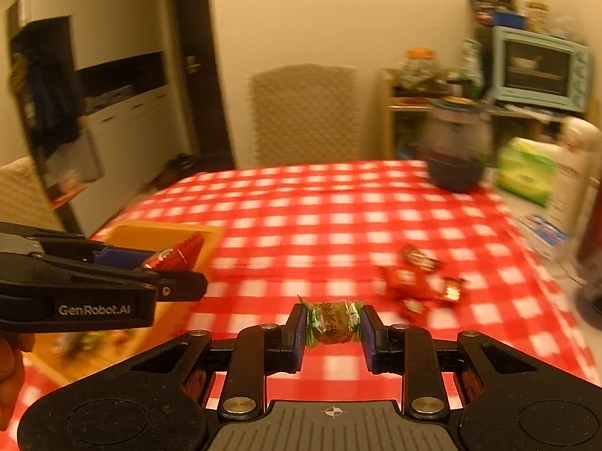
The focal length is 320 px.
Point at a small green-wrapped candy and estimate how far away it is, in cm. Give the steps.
Position in the image: (332, 323)
Endpoints: (329, 344), (331, 301)
Apparent size = √((331 - 329)² + (344 - 301)²) = 43 px
Physical size ≈ 2.0 cm
Depth = focal length × physical size / apparent size = 320 × 2.0 / 43 = 14.9 cm
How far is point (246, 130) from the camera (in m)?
1.490
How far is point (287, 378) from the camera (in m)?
0.286
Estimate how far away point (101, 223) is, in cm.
194.5
